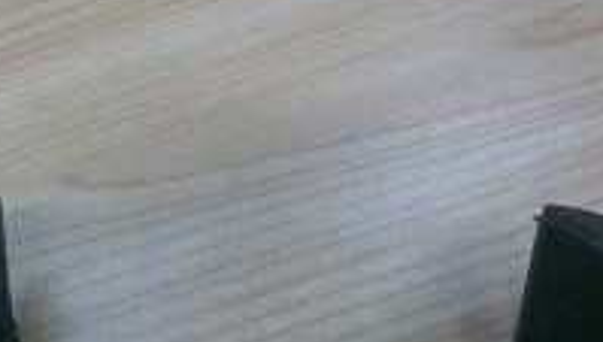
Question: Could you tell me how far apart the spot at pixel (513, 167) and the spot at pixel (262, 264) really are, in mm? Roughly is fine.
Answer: around 61 mm

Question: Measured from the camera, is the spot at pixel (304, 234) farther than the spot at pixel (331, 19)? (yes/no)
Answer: no

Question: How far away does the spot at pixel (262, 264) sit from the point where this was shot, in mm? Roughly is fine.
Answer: around 135 mm

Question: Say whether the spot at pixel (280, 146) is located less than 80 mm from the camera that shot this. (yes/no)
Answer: no

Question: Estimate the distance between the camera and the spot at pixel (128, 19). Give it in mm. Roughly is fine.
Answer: around 161 mm

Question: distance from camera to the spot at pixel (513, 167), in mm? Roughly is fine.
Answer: around 154 mm

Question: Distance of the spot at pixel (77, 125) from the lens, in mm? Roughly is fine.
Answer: around 145 mm

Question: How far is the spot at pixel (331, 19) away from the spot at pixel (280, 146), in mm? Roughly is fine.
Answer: around 39 mm

